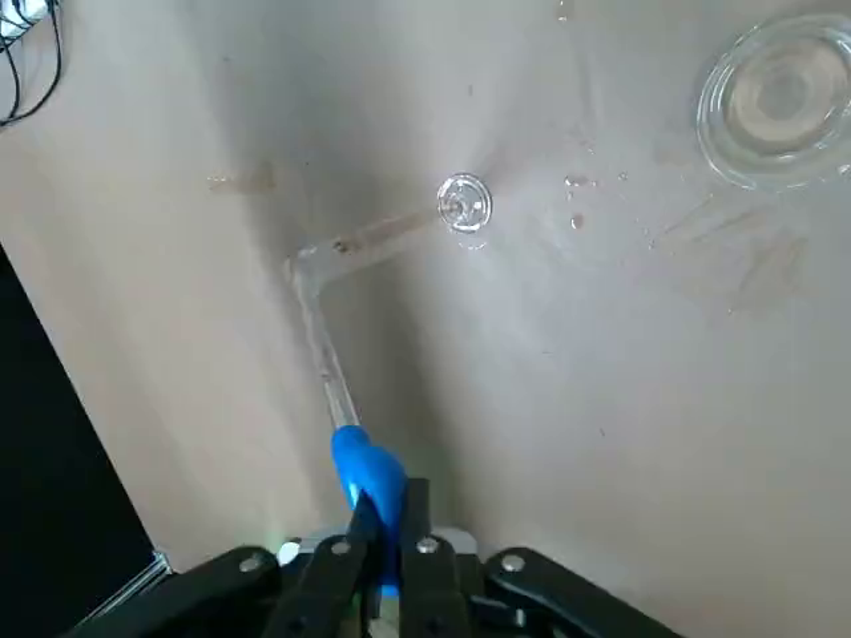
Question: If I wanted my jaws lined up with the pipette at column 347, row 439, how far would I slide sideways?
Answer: 1.5cm left

